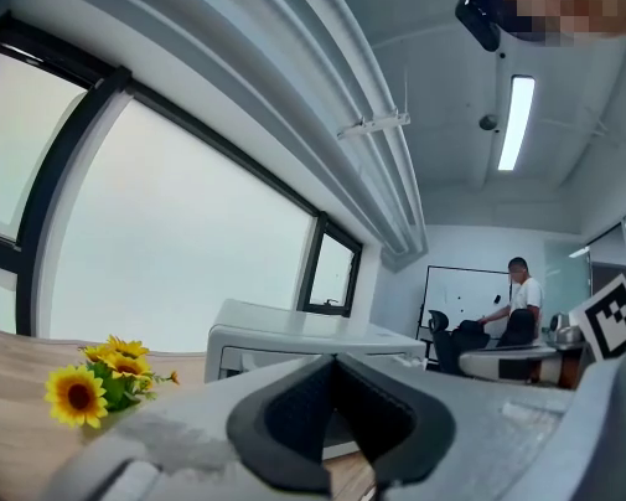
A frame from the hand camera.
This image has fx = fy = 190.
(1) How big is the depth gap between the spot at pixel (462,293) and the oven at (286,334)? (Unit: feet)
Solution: 5.7 ft
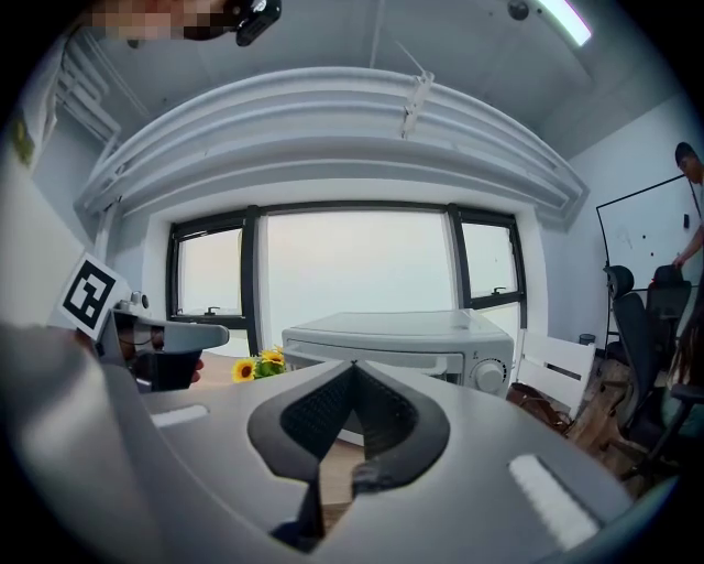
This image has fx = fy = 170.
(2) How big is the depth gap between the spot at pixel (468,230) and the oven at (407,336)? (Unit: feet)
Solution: 3.6 ft
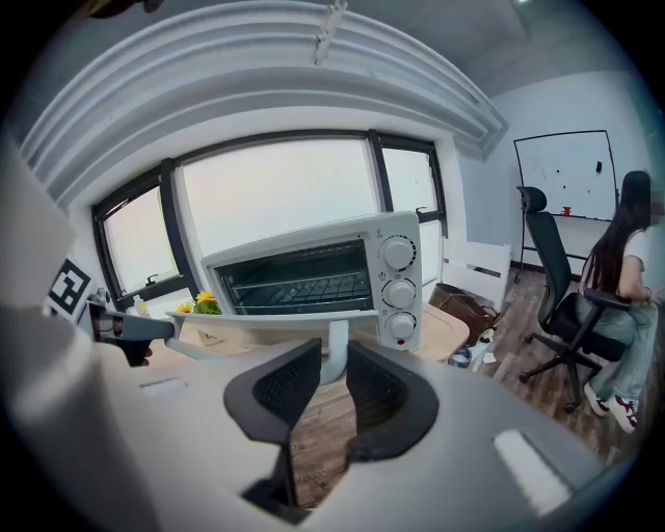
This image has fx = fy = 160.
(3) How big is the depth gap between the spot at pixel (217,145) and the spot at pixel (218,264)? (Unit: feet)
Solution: 1.8 ft
